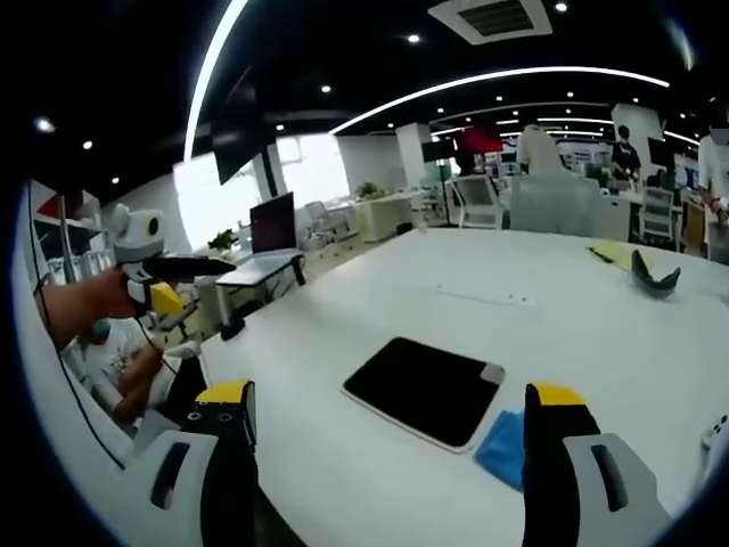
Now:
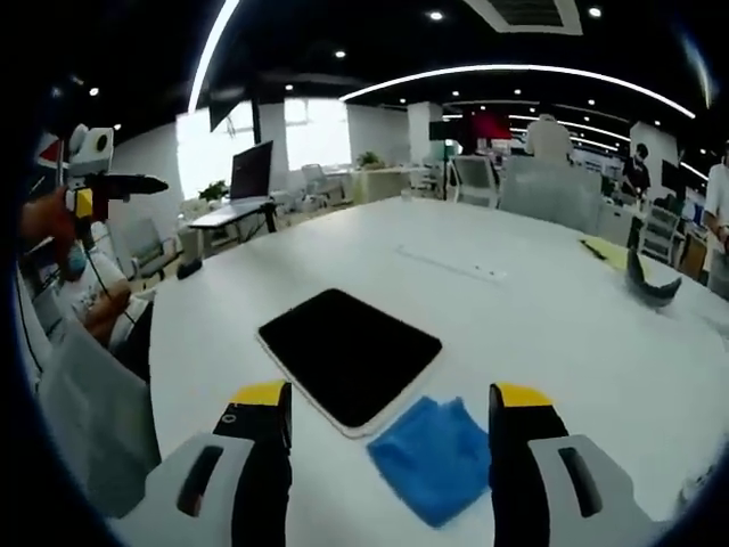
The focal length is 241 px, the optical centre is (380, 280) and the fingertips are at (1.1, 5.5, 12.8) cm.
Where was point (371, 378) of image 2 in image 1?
[460, 406]
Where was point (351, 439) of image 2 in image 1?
[459, 454]
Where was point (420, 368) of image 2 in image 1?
[494, 391]
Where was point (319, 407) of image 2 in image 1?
[427, 437]
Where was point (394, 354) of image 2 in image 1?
[470, 384]
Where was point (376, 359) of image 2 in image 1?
[458, 391]
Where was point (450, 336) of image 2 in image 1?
[507, 362]
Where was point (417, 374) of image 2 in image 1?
[493, 395]
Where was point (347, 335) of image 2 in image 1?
[427, 376]
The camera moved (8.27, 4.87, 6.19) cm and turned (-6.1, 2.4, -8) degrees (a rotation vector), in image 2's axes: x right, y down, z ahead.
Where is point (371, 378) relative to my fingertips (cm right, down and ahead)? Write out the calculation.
In image 1: (460, 406)
Lens distortion: too large to triangulate
Depth ≈ 24.6 cm
Right of the camera ≈ -0.9 cm
Down from the camera ≈ 10.7 cm
Offset = (right, down, depth) - fingertips = (-0.9, 10.7, 24.6) - (1.1, 5.5, 12.8) = (-2.0, 5.2, 11.8) cm
Is that point where the fingertips would close? no
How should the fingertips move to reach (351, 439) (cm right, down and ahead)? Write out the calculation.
In image 1: (459, 454)
Lens distortion: too large to triangulate
Depth ≈ 18.8 cm
Right of the camera ≈ -2.7 cm
Down from the camera ≈ 14.8 cm
Offset = (right, down, depth) - fingertips = (-2.7, 14.8, 18.8) - (1.1, 5.5, 12.8) = (-3.8, 9.3, 6.0) cm
Is that point where the fingertips would close? no
